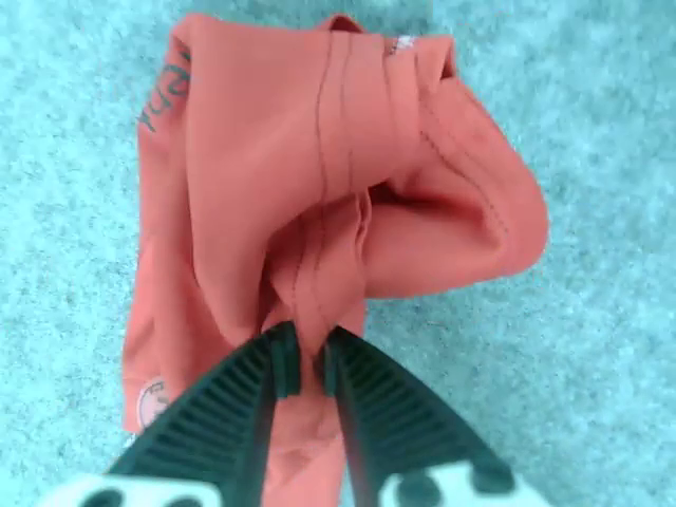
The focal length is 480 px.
> camera to the surface at (579, 192) distance pls
187 mm
> Where along the depth axis is the surface at (105, 483), counting from the camera?
74 mm
> what depth is the surface at (628, 360) at
194 mm
> What's the distance from my viewpoint to the surface at (47, 445)?
238 mm
> The surface at (612, 394) is how far from the camera?
197 mm
> Please tell me the depth of the surface at (98, 156) as seen from the camera.
210 mm
> Depth estimate for the surface at (513, 321), please.
198 mm
